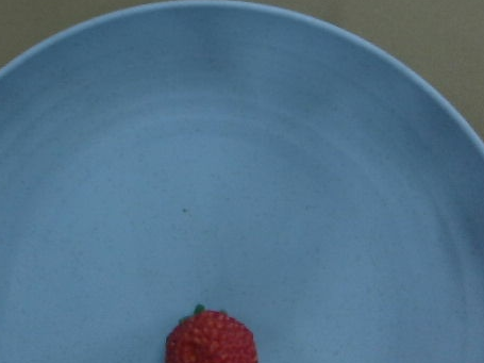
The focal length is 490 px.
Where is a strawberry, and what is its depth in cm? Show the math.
Position in the image: (209, 339)
Edge pixels: (168, 336), (252, 336)
Size in pixels = 252 - 168 = 84 px
Physical size ≈ 3.1 cm
Depth = focal length · physical size / size in pixels = 490 · 3.1 / 84 = 18.1 cm
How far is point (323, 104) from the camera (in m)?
0.18
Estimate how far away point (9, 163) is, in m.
0.18
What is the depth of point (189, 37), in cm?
17.5
